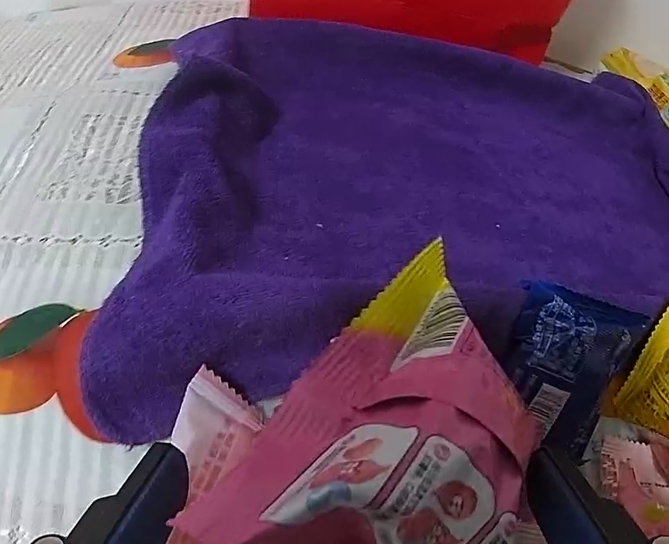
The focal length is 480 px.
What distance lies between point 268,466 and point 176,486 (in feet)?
0.096

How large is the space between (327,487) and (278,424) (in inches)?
0.89

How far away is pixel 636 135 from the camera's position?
0.308m

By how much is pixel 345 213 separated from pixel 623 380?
0.140 metres

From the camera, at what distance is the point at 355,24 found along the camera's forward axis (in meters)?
0.296

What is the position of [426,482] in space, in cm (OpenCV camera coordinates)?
(1.6, 3.5, 7.4)

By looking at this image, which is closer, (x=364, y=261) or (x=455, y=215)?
(x=364, y=261)

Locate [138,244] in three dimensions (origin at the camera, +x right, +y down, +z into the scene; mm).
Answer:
(-80, -12, 184)

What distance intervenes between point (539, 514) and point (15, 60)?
1.327 ft

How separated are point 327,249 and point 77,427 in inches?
4.53

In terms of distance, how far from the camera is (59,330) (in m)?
0.154

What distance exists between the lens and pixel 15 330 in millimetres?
150

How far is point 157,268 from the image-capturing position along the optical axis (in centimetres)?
13.9

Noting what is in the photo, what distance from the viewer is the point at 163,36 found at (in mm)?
310

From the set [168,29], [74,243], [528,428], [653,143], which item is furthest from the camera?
[168,29]

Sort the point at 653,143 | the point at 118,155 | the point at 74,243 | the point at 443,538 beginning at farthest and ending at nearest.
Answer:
the point at 653,143
the point at 118,155
the point at 74,243
the point at 443,538

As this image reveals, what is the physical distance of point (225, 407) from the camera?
0.421 feet

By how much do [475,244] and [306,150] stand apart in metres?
0.094

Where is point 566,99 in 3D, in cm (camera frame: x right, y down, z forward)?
(16.6, -13.0, 30.3)

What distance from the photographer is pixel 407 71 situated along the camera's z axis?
11.13 inches

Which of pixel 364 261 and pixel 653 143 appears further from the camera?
pixel 653 143

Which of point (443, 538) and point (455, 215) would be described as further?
point (455, 215)

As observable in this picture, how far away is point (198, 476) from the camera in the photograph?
112 millimetres
